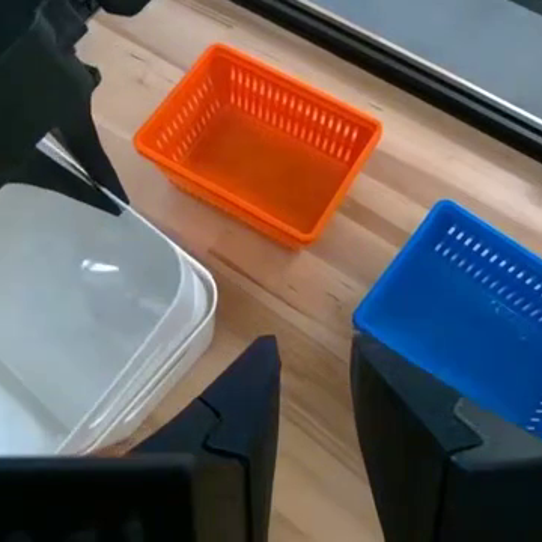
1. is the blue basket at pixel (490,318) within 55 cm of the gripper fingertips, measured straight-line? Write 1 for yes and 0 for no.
1
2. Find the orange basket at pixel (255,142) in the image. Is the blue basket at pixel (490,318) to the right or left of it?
right
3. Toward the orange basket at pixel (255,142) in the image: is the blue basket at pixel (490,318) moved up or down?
up
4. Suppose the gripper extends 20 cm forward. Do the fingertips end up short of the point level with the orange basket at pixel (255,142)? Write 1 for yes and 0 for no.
1
